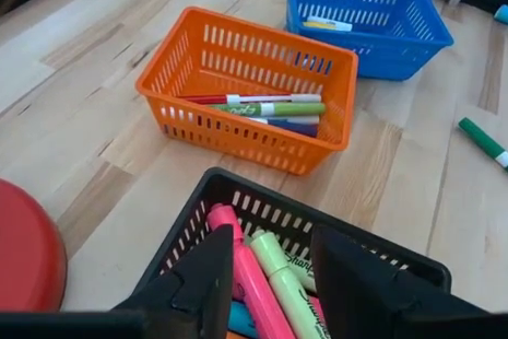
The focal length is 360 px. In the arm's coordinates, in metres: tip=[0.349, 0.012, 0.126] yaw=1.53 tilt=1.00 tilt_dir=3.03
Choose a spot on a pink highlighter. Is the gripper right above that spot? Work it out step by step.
Pink highlighter: at (262, 297)
Going straight down, the gripper lands at: (240, 335)
Gap right in the image ≈ 0.010 m
Gap up in the image ≈ 0.015 m
Image right, in the arm's axes = (cos(yaw), sin(yaw)) = (cos(1.53), sin(1.53)) = (0.041, 0.999)
Image up, in the arm's axes = (-sin(yaw), cos(yaw)) = (-0.999, 0.041)
Move = gap right · image right + gap up · image up = 0.010 · (0.041, 0.999) + 0.015 · (-0.999, 0.041) = (-0.015, 0.011) m
Target = tip + move = (0.349, 0.012) + (-0.015, 0.011) = (0.334, 0.023) m
Distance to move = √((-0.015)² + 0.011²) = 0.019 m
Lined up (within 0.02 m)? 0.019 < 0.02, so yes
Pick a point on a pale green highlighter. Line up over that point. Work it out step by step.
Pale green highlighter: at (300, 303)
Going straight down, the gripper lands at: (240, 335)
Gap right in the image ≈ 0.031 m
Gap up in the image ≈ 0.013 m
Image right, in the arm's axes = (cos(yaw), sin(yaw)) = (cos(1.53), sin(1.53)) = (0.041, 0.999)
Image up, in the arm's axes = (-sin(yaw), cos(yaw)) = (-0.999, 0.041)
Move = gap right · image right + gap up · image up = 0.031 · (0.041, 0.999) + 0.013 · (-0.999, 0.041) = (-0.012, 0.032) m
Target = tip + move = (0.349, 0.012) + (-0.012, 0.032) = (0.337, 0.044) m
Distance to move = √((-0.012)² + 0.032²) = 0.034 m
Already lined up (within 0.02 m)? 0.034 ≥ 0.02, so no
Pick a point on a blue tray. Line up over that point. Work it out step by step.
Blue tray: at (371, 24)
Going straight down, the gripper lands at: (240, 335)
Gap right in the image ≈ 0.155 m
Gap up in the image ≈ 0.348 m
Image right, in the arm's axes = (cos(yaw), sin(yaw)) = (cos(1.53), sin(1.53)) = (0.041, 0.999)
Image up, in the arm's axes = (-sin(yaw), cos(yaw)) = (-0.999, 0.041)
Move = gap right · image right + gap up · image up = 0.155 · (0.041, 0.999) + 0.348 · (-0.999, 0.041) = (-0.341, 0.169) m
Target = tip + move = (0.349, 0.012) + (-0.341, 0.169) = (0.008, 0.181) m
Distance to move = √((-0.341)² + 0.169²) = 0.381 m
Already lined up (within 0.02 m)? 0.381 ≥ 0.02, so no
